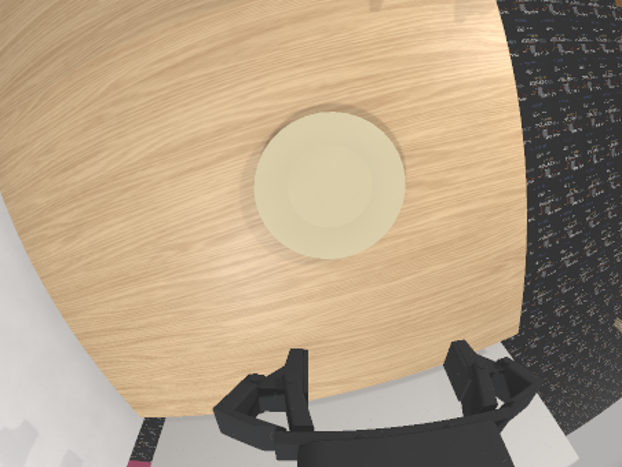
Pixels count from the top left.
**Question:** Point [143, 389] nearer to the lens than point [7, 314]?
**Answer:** no

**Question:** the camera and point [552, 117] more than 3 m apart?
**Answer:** no

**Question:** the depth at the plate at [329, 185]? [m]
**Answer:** It's roughly 0.411 m from the lens.

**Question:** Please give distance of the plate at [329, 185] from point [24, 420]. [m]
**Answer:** Around 0.624 m, point to point.

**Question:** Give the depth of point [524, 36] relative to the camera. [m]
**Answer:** It's roughly 1.114 m from the lens.

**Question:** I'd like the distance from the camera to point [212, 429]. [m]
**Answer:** Maybe 0.672 m.

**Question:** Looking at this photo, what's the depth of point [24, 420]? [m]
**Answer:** The depth is 0.307 m.

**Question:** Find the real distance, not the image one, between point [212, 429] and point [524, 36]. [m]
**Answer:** About 1.993 m, straight-line.

